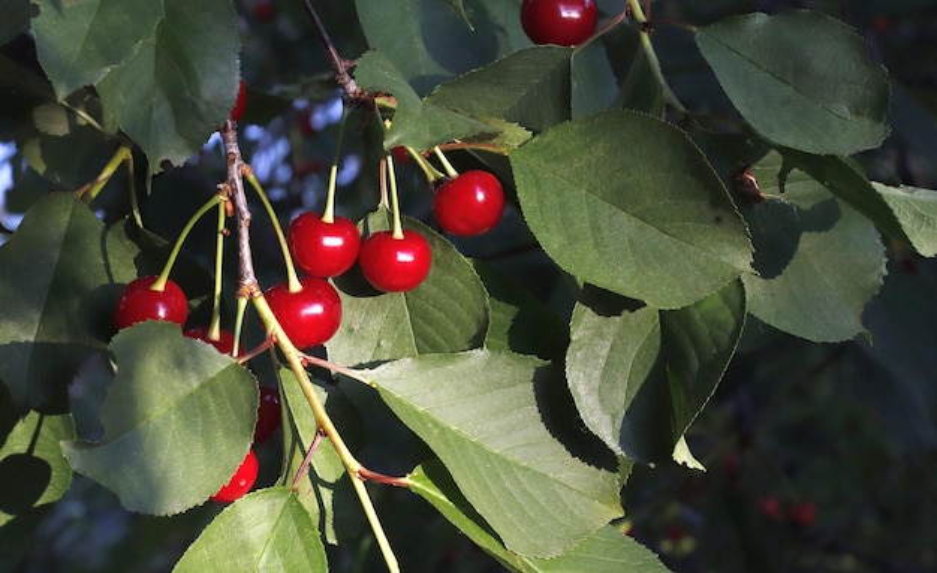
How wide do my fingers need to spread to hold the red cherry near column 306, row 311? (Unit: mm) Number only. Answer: 19
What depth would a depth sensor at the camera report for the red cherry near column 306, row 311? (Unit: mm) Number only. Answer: 375
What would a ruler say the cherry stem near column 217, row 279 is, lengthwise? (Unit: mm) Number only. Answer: 37
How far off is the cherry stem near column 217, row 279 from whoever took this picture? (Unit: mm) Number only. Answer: 386
